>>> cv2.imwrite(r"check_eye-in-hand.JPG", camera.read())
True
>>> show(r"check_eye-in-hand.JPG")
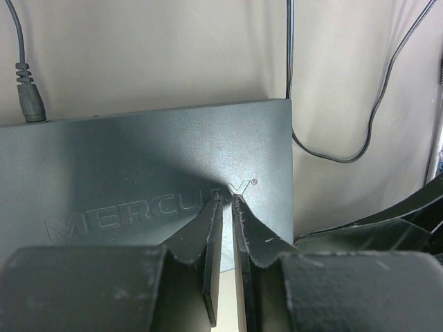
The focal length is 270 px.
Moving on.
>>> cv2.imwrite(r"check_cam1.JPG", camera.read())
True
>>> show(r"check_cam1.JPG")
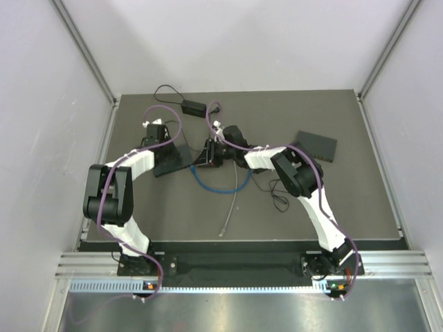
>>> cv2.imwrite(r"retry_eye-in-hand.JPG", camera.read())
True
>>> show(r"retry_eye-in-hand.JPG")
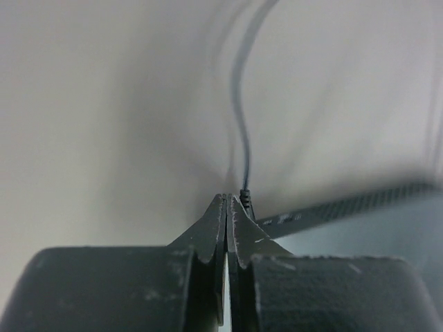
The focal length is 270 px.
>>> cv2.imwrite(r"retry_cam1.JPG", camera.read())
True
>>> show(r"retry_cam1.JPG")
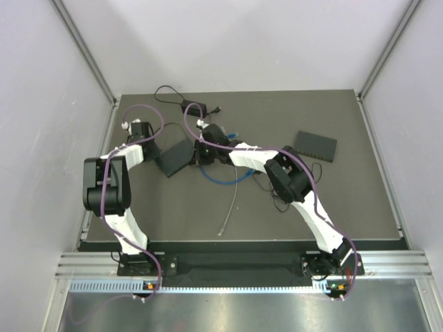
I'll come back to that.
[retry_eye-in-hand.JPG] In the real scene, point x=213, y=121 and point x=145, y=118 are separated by 3.6 centimeters, point to point.
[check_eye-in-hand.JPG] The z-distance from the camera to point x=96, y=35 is 13.7 centimeters.
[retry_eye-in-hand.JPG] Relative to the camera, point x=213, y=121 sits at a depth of 14.6 centimeters.
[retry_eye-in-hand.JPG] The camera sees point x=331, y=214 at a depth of 17.0 centimeters.
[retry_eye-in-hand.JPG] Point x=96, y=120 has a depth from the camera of 13.5 centimeters.
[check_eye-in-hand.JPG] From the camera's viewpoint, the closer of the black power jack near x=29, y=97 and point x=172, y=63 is the black power jack near x=29, y=97.
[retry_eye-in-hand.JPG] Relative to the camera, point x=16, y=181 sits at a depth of 13.4 centimeters.
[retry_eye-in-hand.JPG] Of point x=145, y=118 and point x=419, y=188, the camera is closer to point x=145, y=118.
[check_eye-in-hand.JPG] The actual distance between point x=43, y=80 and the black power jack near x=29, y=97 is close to 1.4 centimeters.
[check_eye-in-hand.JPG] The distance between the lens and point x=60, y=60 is 13.4 centimeters.
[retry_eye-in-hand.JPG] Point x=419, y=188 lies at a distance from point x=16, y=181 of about 24.0 centimeters.
